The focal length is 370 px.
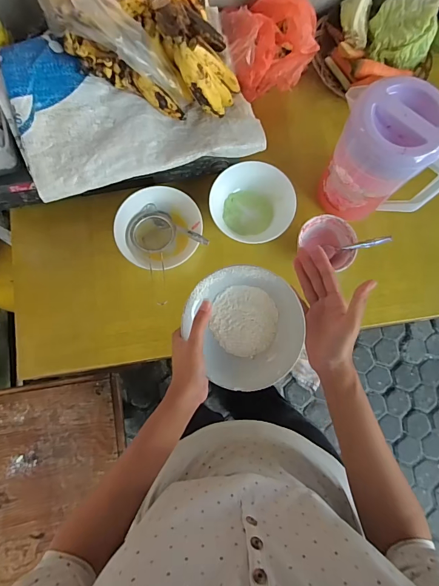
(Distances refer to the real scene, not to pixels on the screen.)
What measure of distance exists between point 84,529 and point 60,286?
0.397 meters

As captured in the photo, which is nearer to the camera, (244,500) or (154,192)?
(244,500)

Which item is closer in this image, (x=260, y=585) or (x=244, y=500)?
(x=260, y=585)

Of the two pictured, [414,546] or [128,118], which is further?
[128,118]

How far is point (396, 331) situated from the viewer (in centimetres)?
139.5

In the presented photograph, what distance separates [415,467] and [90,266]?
1337 mm

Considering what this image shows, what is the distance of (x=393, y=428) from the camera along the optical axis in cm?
135.6

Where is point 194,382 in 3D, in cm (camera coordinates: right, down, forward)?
(-2.7, 10.0, 41.4)

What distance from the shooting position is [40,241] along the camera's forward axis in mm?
652

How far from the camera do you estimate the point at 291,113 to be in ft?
2.352

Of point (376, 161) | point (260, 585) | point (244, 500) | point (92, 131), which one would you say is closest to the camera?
point (260, 585)

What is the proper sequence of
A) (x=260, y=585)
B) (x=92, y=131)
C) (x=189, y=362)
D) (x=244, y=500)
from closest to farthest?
1. (x=260, y=585)
2. (x=244, y=500)
3. (x=189, y=362)
4. (x=92, y=131)

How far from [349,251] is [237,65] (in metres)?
0.363

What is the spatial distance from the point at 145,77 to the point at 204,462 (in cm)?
52.8

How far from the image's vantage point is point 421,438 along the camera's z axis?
4.411ft

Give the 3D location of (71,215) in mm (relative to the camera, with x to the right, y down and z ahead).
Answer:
(-264, -139, 661)

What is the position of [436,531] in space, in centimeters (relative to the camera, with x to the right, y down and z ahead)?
(77.0, 84.6, 131.0)

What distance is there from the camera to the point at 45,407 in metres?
0.849

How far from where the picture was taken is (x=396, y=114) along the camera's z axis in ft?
1.502

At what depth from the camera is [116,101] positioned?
561 millimetres

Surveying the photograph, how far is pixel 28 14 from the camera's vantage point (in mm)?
626

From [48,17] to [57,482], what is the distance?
2.879ft

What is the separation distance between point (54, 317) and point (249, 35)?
56.2 centimetres
